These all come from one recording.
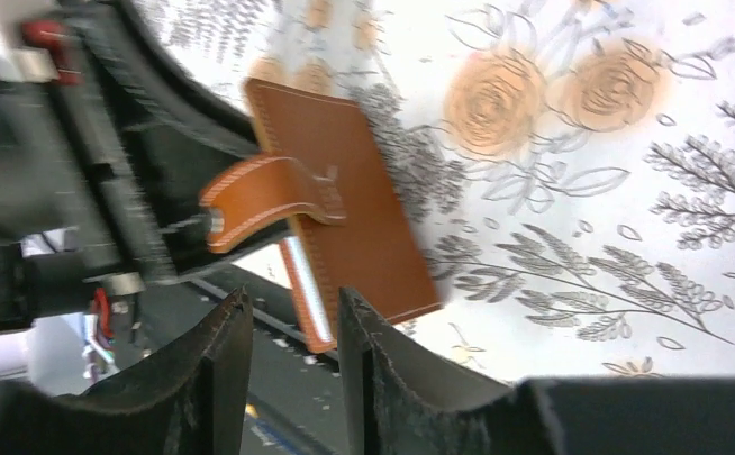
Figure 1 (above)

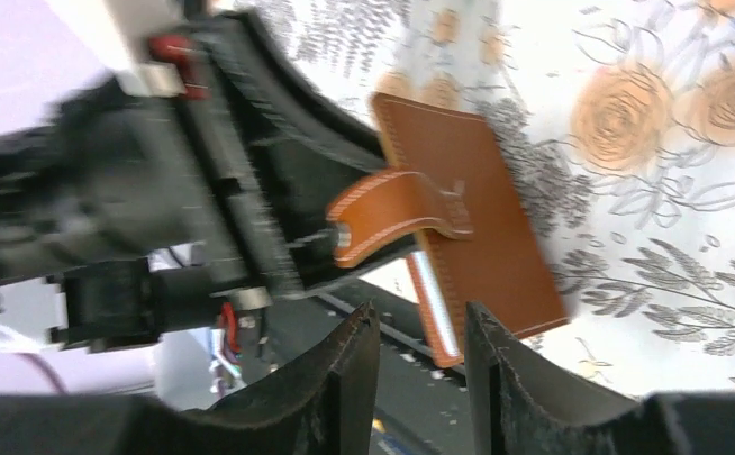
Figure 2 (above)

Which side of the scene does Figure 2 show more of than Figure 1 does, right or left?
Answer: left
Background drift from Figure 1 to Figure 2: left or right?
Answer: right
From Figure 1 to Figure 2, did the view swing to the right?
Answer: no
